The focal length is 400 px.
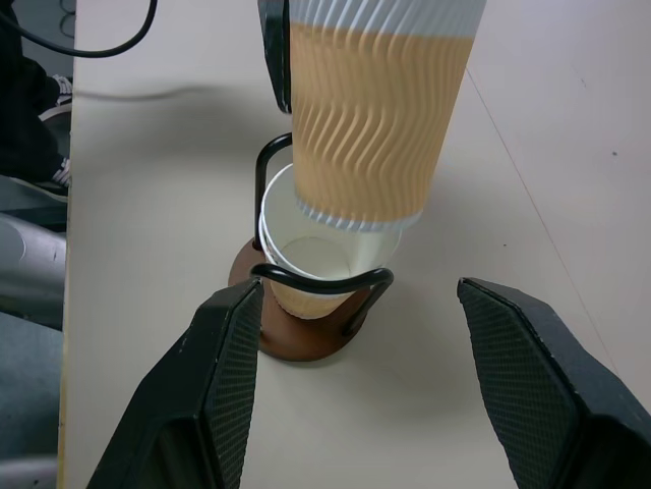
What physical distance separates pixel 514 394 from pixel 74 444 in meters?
0.26

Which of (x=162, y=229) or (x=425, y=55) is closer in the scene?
(x=425, y=55)

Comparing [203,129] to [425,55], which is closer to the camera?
[425,55]

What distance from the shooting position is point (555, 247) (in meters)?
0.35

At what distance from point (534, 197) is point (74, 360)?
39.8cm

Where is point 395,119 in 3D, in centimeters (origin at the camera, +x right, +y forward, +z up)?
(2.4, 13.0, 4.0)

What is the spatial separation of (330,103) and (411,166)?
0.123ft

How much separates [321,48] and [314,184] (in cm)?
5.0

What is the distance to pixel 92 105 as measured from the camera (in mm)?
343

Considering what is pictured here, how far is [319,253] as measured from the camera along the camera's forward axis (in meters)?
0.29

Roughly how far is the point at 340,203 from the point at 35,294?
405 mm

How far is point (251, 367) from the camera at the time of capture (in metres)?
0.09

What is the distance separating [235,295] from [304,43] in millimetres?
85

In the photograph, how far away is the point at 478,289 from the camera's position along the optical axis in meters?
0.09

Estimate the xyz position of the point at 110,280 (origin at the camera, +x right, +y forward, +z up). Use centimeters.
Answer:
(-14.8, 28.2, -2.6)

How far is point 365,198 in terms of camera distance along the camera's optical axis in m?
0.15

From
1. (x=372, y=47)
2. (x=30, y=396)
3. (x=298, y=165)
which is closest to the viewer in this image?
(x=372, y=47)

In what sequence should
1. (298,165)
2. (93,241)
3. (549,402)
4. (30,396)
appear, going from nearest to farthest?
1. (549,402)
2. (298,165)
3. (93,241)
4. (30,396)

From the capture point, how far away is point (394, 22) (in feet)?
0.36

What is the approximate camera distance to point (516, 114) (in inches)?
16.49

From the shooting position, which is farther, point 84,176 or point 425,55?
point 84,176

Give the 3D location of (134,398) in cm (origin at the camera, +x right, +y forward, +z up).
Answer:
(-2.9, 6.3, -2.4)

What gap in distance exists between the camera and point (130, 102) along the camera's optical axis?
1.151 feet
